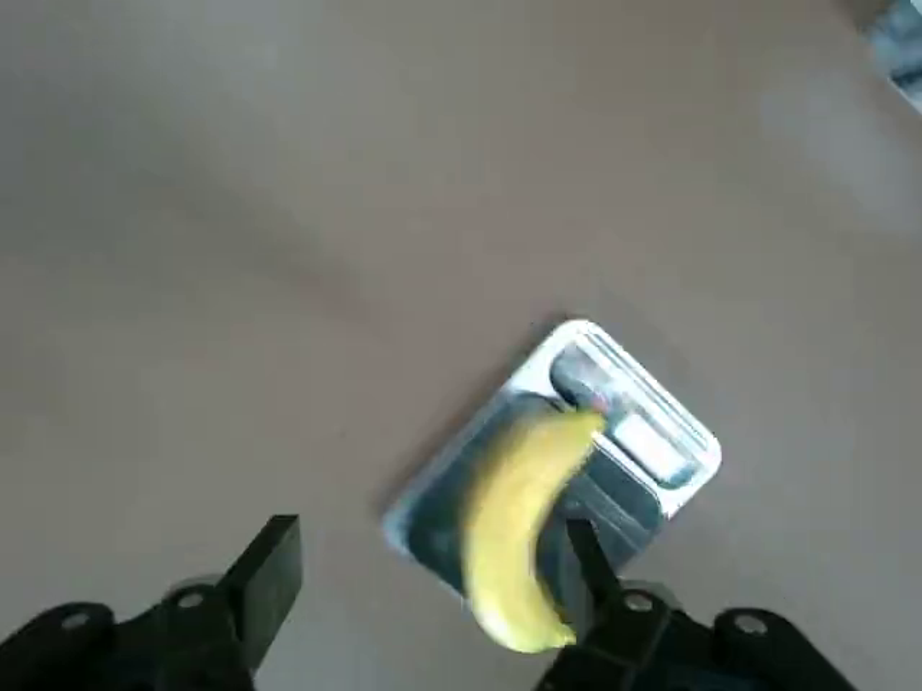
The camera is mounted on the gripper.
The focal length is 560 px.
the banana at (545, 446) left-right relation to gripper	Right.
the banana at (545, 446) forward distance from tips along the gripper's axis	0.20 m.
